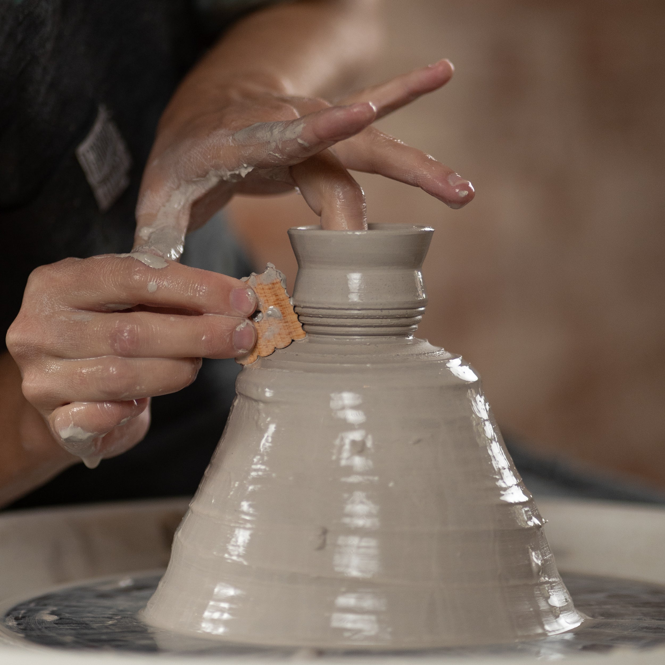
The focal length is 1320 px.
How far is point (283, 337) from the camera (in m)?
0.492
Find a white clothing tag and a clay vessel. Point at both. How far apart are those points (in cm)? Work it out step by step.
White clothing tag: pixel (104, 160), depth ≈ 72.0 cm
Clay vessel: pixel (363, 483), depth ≈ 44.7 cm
Gap across the image ≈ 19.8 cm
Depth gap = 72.0 - 44.7 = 27.3 cm
Straight-line distance = sqrt(gap across the image^2 + depth gap^2) = sqrt(19.8^2 + 27.3^2) = 33.7 cm
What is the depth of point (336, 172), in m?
0.500
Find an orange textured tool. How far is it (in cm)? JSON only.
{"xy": [271, 315], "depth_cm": 49.0}
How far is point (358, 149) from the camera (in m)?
0.517
